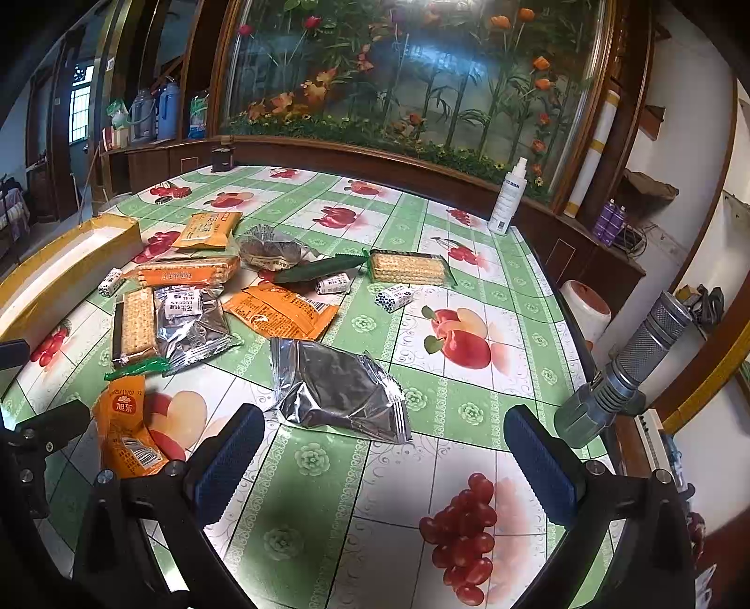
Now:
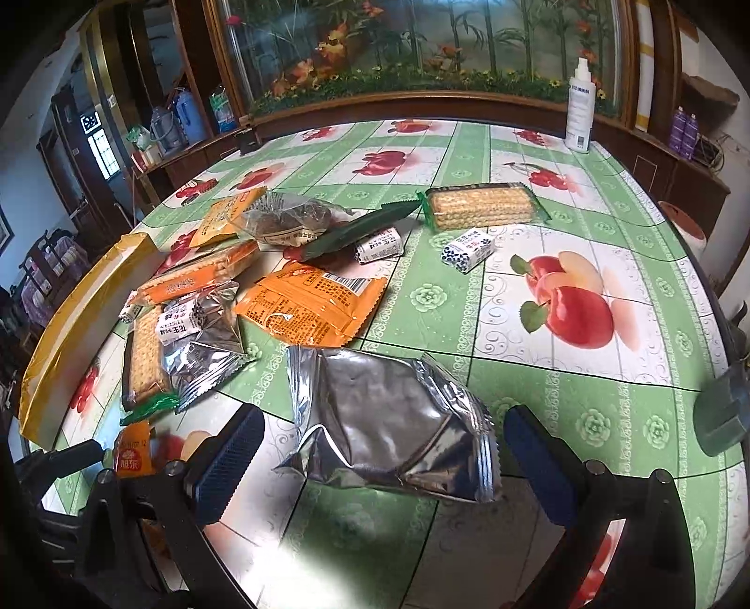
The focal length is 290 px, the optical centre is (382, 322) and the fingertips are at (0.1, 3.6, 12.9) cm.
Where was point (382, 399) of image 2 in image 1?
[339, 373]
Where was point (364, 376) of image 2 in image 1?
[328, 359]
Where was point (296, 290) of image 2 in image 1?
[276, 301]
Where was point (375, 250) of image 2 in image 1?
[331, 286]
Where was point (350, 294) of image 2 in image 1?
[315, 312]
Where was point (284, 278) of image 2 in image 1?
[265, 291]
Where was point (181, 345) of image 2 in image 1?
[183, 322]
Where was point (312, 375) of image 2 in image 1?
[294, 354]
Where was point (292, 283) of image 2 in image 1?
[273, 296]
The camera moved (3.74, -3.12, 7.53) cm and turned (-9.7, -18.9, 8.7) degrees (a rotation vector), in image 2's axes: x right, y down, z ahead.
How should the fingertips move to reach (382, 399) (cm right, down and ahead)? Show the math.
Match in image 1: (339, 373)
Lens distortion: small
Corrected for the turn = (339, 373) rotated by (9.7, 18.9, -8.7) degrees = (440, 322)
Disparity in y = 322 - 399 = -77 px
Pixels from centre = 322 - 322 = 0 px
Depth = (focal length * move down - pixels from centre * move ahead) / disparity = (290 * (-3.12) - 0 * 7.53) / (-77) = (-904.8 - 0) / (-77) = -904.8 / (-77) = 11.8 cm
Right of the camera = (x - centre x) * depth / focal length = (382 - 382) * 11.8 / 290 = 0.0 cm
Down from the camera = (y - centre y) * depth / focal length = (399 - 322) * 11.8 / 290 = 3.1 cm
From the fingertips = (right, down, depth) - fingertips = (0.0, 3.1, 11.8) - (0.1, 3.6, 12.9) = (-0.1, -0.5, -1.1) cm
Between the fingers? yes
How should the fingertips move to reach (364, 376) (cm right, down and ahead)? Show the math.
Match in image 1: (328, 359)
Lens distortion: small
Corrected for the turn = (328, 359) rotated by (9.7, 18.9, -8.7) degrees = (427, 310)
Disparity in y = 310 - 376 = -66 px
Pixels from centre = 310 - 322 = -12 px
Depth = (focal length * move down - pixels from centre * move ahead) / disparity = (290 * (-3.12) - (-12) * 7.53) / (-66) = (-904.8 - (-90.36)) / (-66) = -814.44 / (-66) = 12.3 cm
Right of the camera = (x - centre x) * depth / focal length = (364 - 382) * 12.3 / 290 = -0.8 cm
Down from the camera = (y - centre y) * depth / focal length = (376 - 322) * 12.3 / 290 = 2.3 cm
From the fingertips = (right, down, depth) - fingertips = (-0.8, 2.3, 12.3) - (0.1, 3.6, 12.9) = (-0.9, -1.3, -0.6) cm
Between the fingers? maybe
